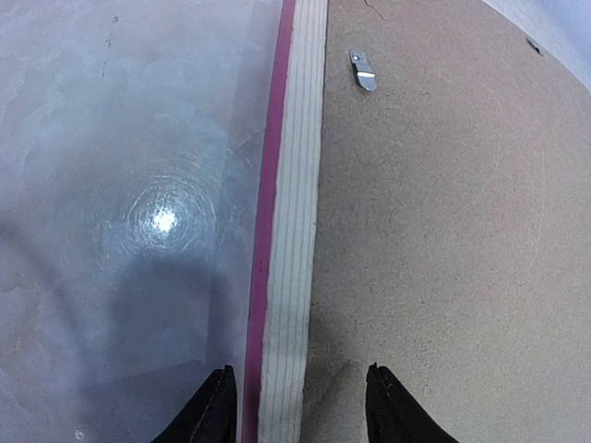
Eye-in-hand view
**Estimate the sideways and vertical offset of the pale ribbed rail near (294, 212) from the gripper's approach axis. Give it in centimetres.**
0.2 centimetres left, 4.6 centimetres up

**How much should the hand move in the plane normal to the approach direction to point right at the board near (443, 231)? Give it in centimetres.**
6.7 centimetres right, 2.2 centimetres up

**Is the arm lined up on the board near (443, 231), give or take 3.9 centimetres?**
No

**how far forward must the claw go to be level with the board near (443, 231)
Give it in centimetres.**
6.1 centimetres

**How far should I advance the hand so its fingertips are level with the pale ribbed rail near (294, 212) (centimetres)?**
2.8 centimetres

